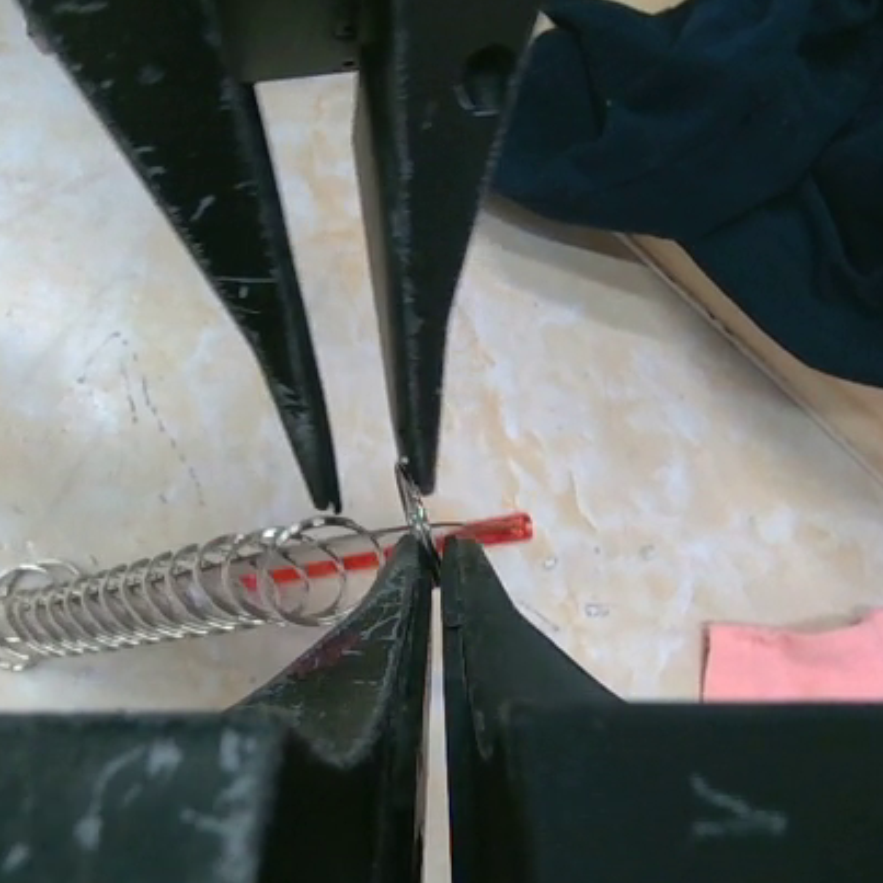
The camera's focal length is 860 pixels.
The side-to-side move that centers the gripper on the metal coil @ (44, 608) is 9.8 centimetres left.
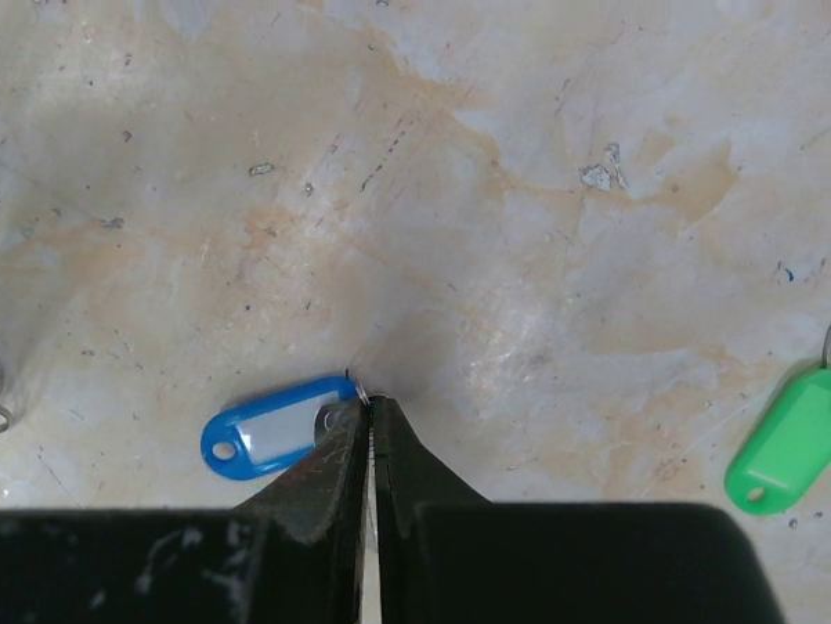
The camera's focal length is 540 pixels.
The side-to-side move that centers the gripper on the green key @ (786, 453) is 11.6 centimetres right.
